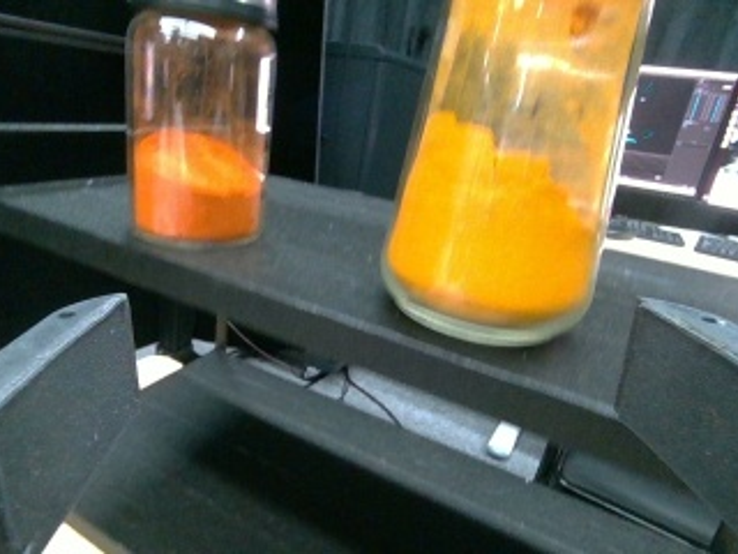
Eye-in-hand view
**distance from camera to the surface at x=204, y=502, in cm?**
26.1

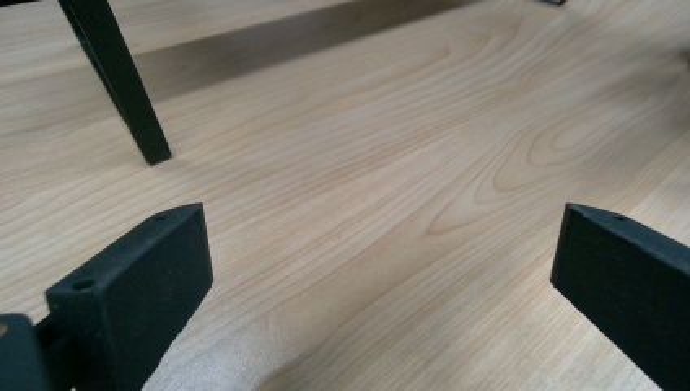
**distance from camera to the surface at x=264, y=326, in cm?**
8.8

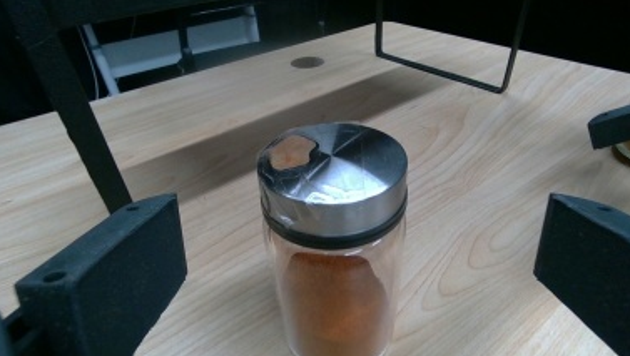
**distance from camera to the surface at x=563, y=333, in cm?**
12.9

